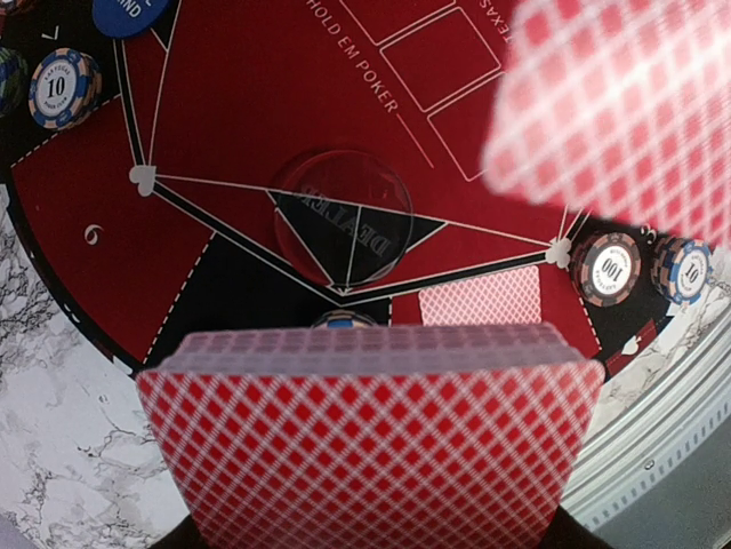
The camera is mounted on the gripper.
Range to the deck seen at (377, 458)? The distance from the camera to the deck seen at (377, 458) is 4.6 cm.
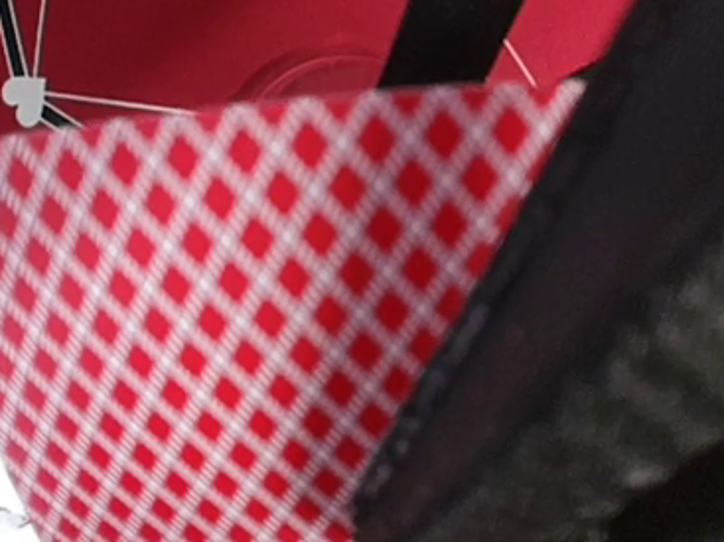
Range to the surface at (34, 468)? The distance from the camera to the surface at (34, 468) is 5.1 cm.
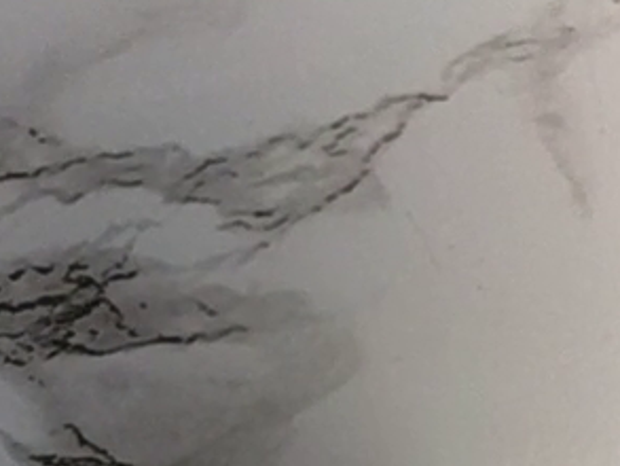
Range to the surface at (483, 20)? The distance from the camera to the surface at (483, 20) is 9.4 cm.
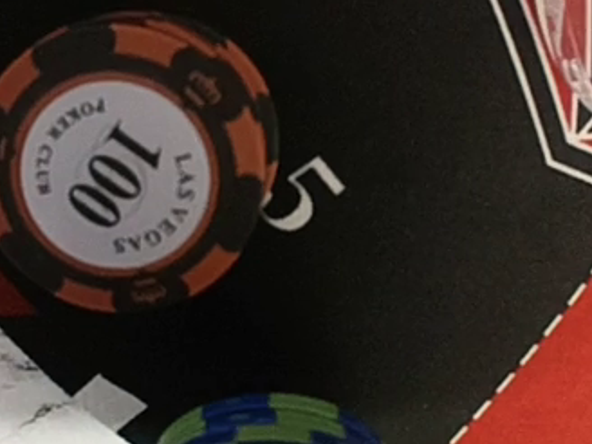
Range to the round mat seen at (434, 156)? The distance from the camera to the round mat seen at (434, 156) is 9.8 cm.
